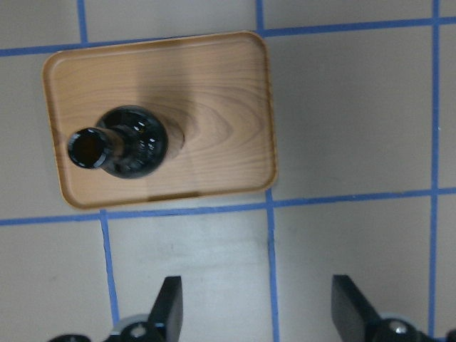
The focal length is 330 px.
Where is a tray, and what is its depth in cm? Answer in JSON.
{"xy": [206, 82], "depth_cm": 43.6}
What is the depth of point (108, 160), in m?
0.26
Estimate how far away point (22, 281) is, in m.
0.47
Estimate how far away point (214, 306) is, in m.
0.48
